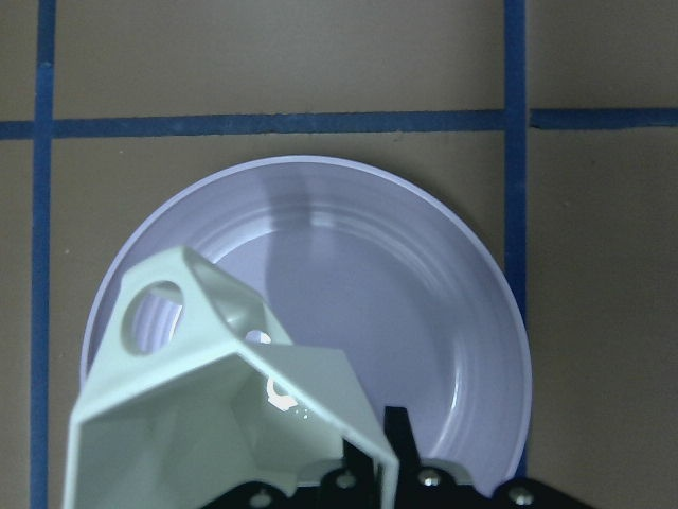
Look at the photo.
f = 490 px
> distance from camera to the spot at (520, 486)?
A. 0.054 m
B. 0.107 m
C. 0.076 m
B. 0.107 m
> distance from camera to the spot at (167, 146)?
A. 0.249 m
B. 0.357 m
A. 0.249 m
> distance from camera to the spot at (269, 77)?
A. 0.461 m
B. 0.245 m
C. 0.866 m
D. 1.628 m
B. 0.245 m
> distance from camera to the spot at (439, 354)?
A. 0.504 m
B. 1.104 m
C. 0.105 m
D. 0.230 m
D. 0.230 m
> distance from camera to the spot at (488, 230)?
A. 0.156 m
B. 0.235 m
B. 0.235 m
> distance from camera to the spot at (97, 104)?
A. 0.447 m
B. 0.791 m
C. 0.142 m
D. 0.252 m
D. 0.252 m
